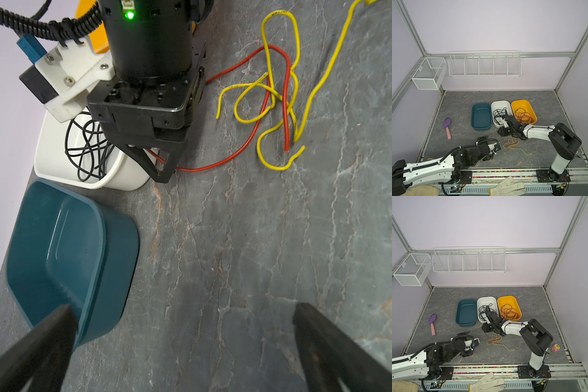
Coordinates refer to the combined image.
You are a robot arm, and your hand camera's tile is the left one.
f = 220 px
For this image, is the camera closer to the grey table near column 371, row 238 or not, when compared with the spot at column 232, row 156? Yep
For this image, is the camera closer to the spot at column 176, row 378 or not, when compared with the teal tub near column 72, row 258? Yep
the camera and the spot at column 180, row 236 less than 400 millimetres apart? Yep
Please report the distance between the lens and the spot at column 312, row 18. About 21.1 centimetres
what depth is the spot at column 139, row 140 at About 15.8 centimetres
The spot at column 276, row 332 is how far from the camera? About 18.1 centimetres
